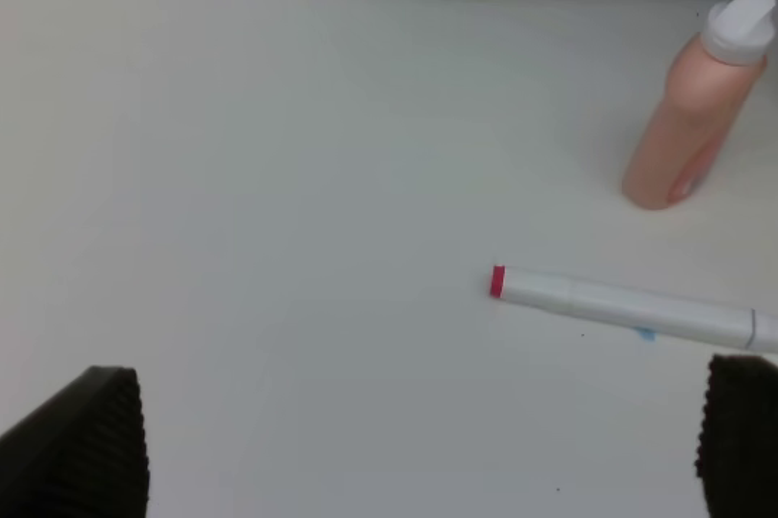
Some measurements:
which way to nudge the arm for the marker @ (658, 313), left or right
Right

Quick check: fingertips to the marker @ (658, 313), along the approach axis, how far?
24.7 centimetres

